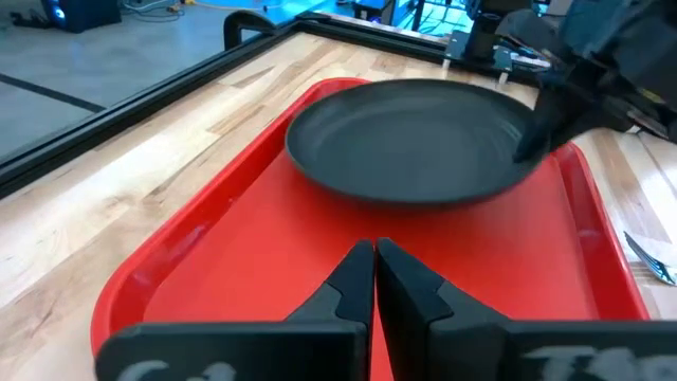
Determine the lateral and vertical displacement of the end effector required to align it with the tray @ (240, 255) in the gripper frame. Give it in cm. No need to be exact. To line the gripper up with the tray @ (240, 255) in its own frame, it should move 9 centimeters to the left and 8 centimeters down.
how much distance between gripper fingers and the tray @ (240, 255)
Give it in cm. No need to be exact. The fingertips are 18 centimeters from the tray @ (240, 255).
